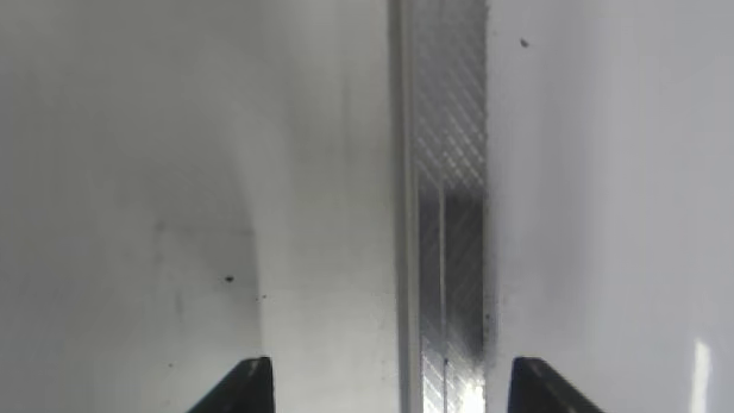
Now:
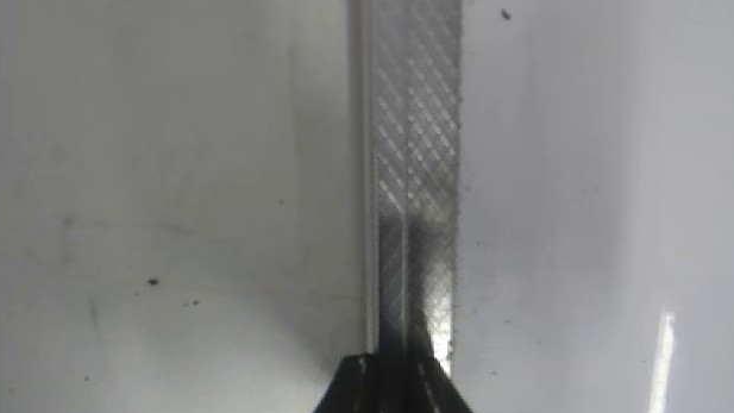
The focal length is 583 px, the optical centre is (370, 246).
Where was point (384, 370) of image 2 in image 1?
moved
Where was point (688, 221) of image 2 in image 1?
[680, 226]
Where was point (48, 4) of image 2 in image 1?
[165, 60]
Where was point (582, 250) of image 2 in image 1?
[590, 251]
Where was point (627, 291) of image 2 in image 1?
[631, 286]
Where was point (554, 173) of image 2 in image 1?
[564, 186]
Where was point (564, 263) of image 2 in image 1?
[575, 262]
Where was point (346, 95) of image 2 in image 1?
[392, 125]
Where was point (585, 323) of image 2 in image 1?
[597, 315]
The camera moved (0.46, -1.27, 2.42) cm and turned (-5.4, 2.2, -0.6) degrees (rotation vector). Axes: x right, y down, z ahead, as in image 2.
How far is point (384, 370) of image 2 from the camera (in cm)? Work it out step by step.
In image 1: it moved, so can't triangulate
Depth by eye: about 11.9 cm
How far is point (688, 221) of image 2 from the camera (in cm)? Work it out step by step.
In image 1: (680, 226)
Lens distortion: small
With the camera's turn undone = (680, 226) rotated by (5.4, -2.2, 0.6) degrees = (654, 175)
Disparity in y = 175 - 221 = -46 px
Pixels from centre = 175 - 246 = -71 px
Depth = (focal length * move down - pixels from centre * move ahead) / disparity = (583 * (-1.27) - (-71) * 2.42) / (-46) = (-740.41 - (-171.82)) / (-46) = -568.59 / (-46) = 12.4 cm
